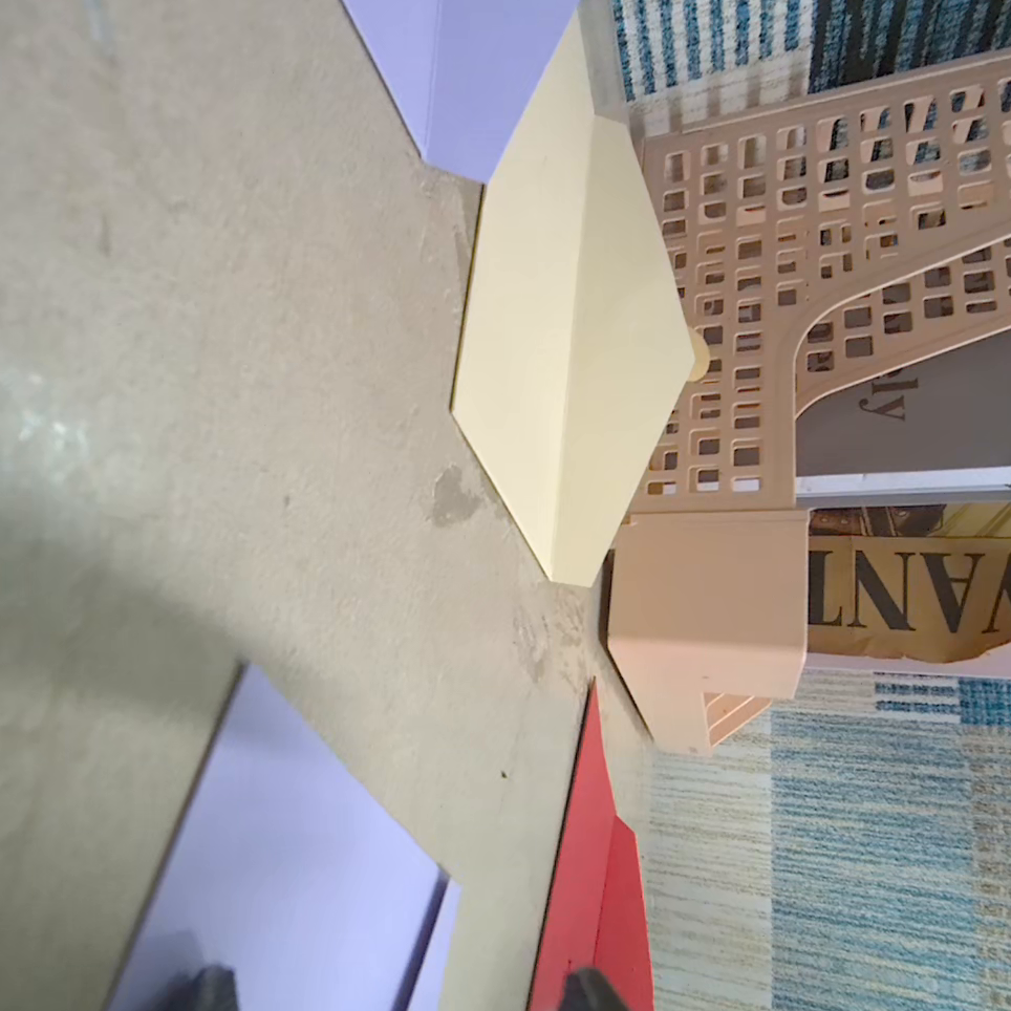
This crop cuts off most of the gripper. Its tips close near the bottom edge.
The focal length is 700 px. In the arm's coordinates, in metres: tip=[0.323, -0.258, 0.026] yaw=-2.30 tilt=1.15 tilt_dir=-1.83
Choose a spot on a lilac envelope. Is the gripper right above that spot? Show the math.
Lilac envelope: at (460, 52)
Spot straight below the gripper: (289, 968)
Error right in the picture ≈ 0.072 m
Error up in the picture ≈ 0.167 m
Picture right, in the arm's axes = (cos(yaw), sin(yaw)) = (cos(-2.30), sin(-2.30)) = (-0.666, -0.746)
Picture up, in the arm's axes = (-sin(yaw), cos(yaw)) = (0.746, -0.666)
Move = error right × picture right + error up × picture up = 0.072 × (-0.666, -0.746) + 0.167 × (0.746, -0.666) = (0.077, -0.165) m
New position = tip + move = (0.323, -0.258) + (0.077, -0.165) = (0.400, -0.423) m
Distance to move = √(0.077² + (-0.165)²) = 0.182 m
Lined up (within 0.02 m)? 0.182 ≥ 0.02, so no
